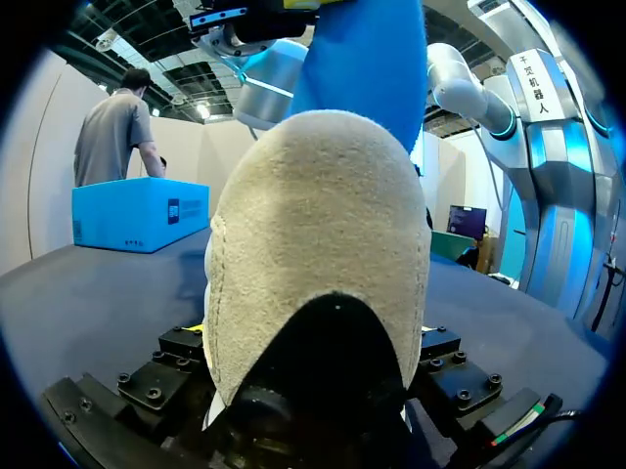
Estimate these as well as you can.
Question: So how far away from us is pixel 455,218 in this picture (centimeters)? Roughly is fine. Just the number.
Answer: 215

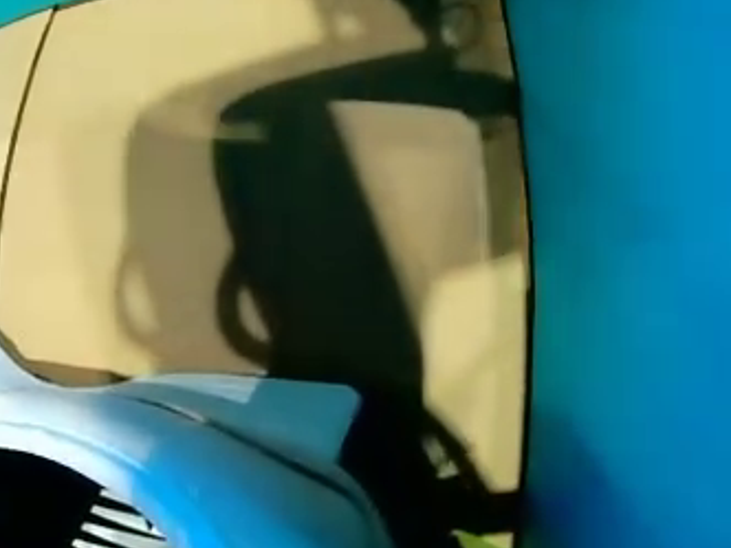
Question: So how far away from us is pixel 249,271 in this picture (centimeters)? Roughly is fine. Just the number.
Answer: 15

